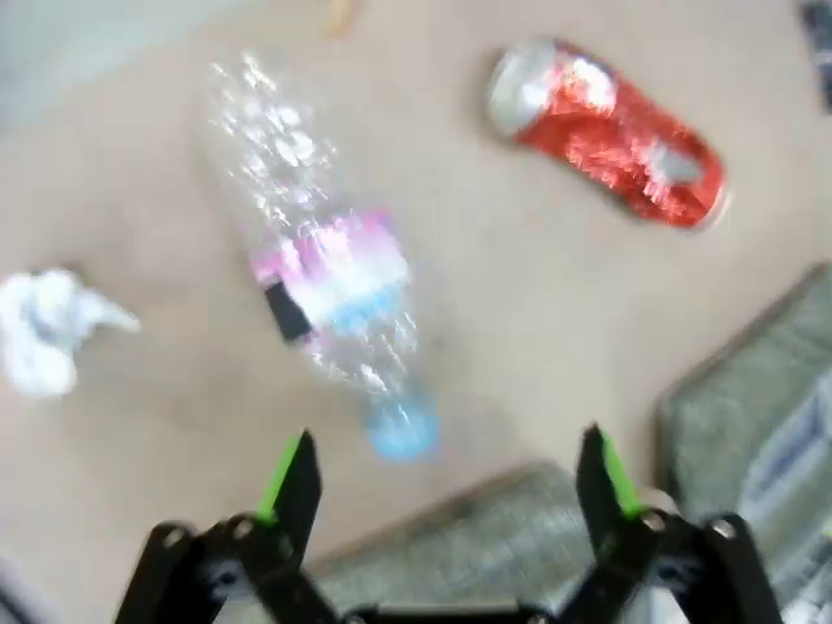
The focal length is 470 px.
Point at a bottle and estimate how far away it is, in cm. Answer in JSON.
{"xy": [330, 269], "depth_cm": 16.0}
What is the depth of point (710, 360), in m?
0.291
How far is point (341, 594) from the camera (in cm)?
21.9
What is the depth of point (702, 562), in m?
0.079
